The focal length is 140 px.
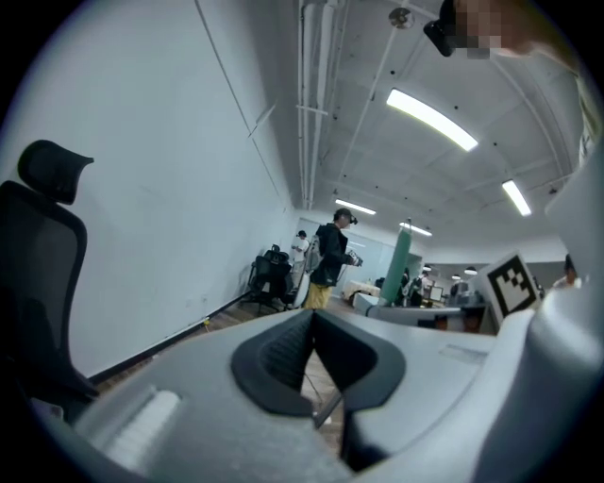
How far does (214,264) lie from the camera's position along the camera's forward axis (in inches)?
55.37

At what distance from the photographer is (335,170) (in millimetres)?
3754

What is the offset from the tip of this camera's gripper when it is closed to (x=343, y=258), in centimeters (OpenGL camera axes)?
(40.8, -14.6, -139.5)

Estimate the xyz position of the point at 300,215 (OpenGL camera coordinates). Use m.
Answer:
(-0.131, 0.815, -4.774)

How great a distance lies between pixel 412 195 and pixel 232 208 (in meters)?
4.58

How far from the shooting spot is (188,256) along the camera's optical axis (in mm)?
1003

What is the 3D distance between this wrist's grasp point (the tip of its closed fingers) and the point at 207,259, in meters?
1.52

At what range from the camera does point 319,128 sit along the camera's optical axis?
160.9cm

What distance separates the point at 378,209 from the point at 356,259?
3687mm

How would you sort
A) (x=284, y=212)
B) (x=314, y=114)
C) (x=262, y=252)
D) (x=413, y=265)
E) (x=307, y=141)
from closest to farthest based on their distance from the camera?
(x=314, y=114) < (x=307, y=141) < (x=262, y=252) < (x=284, y=212) < (x=413, y=265)

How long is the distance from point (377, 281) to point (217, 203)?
4.91 m

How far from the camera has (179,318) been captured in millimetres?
955

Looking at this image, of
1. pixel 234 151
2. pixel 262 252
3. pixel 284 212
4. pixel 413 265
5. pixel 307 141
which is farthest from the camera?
pixel 413 265

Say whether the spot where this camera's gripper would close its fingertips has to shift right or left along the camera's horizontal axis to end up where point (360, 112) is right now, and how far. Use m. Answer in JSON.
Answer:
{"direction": "right", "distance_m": 0.984}

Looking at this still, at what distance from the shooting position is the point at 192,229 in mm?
997

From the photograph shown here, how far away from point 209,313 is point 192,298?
1.415 feet

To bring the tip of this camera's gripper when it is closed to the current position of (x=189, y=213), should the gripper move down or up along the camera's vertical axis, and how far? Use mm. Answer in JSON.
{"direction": "up", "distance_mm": 254}

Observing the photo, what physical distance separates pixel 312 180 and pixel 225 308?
2.89 m

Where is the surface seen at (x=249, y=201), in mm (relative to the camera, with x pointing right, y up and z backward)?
(-739, 516, -1821)

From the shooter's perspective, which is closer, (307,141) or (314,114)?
(314,114)

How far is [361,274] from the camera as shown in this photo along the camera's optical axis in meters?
4.46

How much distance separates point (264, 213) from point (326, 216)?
8.959 ft

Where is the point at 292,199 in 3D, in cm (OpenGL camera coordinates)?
(-35.9, 116.8, -405.3)

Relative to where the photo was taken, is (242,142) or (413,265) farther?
(413,265)

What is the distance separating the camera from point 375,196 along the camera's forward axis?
4.06 m

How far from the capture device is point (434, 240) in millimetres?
4276

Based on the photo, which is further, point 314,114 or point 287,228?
point 287,228
